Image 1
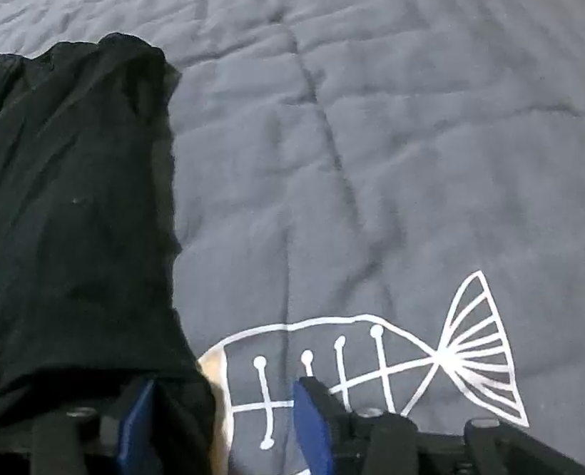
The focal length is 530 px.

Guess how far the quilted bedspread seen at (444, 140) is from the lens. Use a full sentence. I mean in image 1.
The range from the camera to the quilted bedspread seen at (444, 140) is 21.5 centimetres.

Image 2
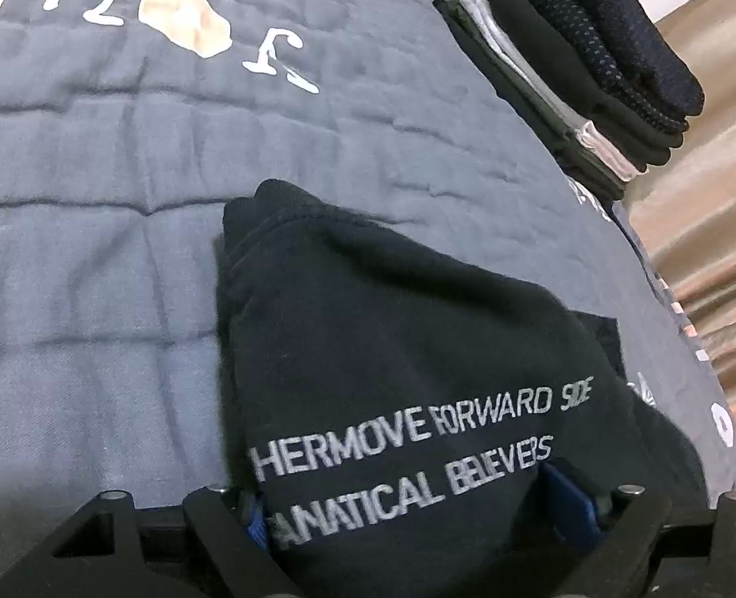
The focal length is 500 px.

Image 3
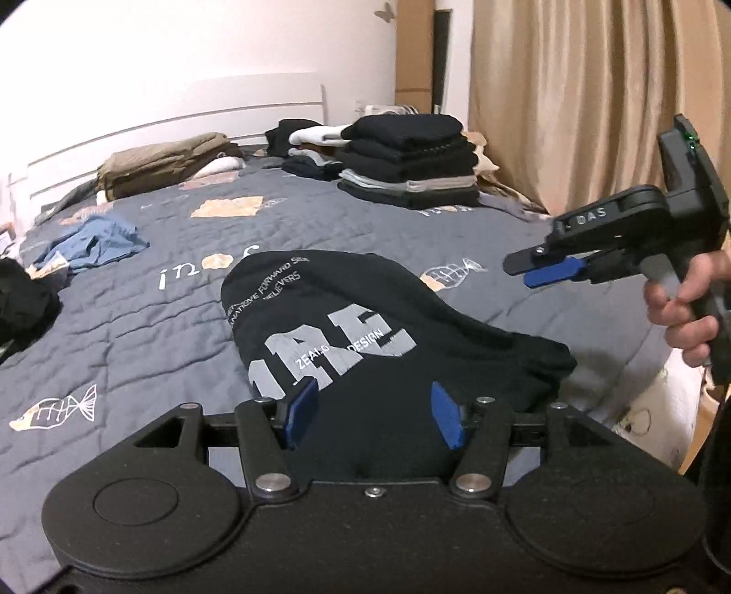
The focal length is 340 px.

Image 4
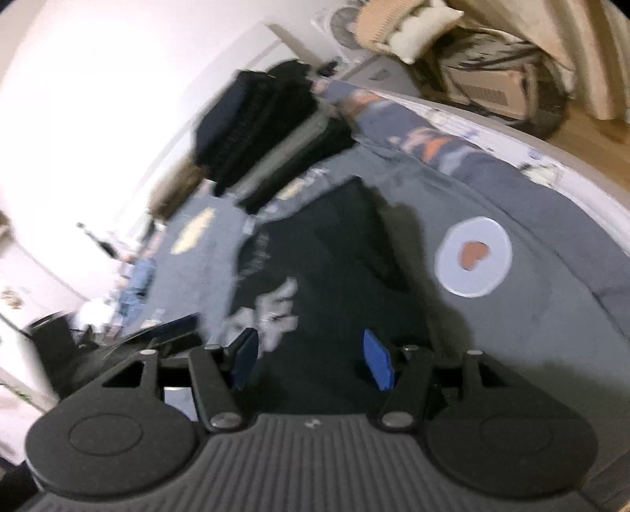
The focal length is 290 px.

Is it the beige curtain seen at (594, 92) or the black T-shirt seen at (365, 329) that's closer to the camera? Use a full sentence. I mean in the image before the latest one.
Weighing the beige curtain seen at (594, 92) against the black T-shirt seen at (365, 329) for camera distance, the nearer is the black T-shirt.

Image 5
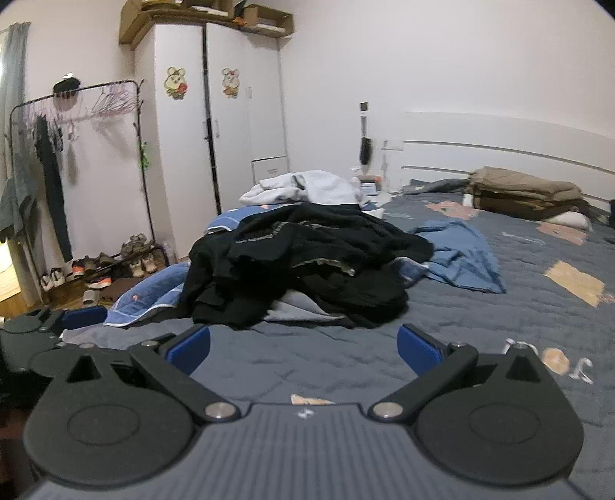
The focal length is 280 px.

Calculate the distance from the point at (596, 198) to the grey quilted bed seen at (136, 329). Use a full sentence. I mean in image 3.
Taking depth into account, the point at (596, 198) and the grey quilted bed seen at (136, 329) are 156.3 centimetres apart.

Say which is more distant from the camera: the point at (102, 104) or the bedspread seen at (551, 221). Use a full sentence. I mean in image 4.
Comparing the bedspread seen at (551, 221) and the point at (102, 104), the more distant object is the point at (102, 104).

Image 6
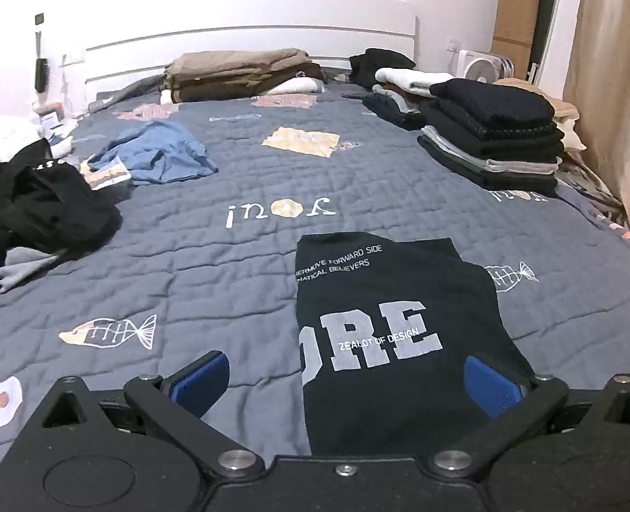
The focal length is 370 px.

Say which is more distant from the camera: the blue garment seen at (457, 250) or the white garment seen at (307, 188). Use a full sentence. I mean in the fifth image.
Depth comparison of the blue garment seen at (457, 250) and the white garment seen at (307, 188): the farther is the white garment.

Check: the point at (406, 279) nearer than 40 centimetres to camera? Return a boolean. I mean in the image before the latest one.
False

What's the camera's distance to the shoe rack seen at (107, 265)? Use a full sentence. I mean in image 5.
Judging by eye, the shoe rack seen at (107, 265) is 165.9 centimetres from the camera.

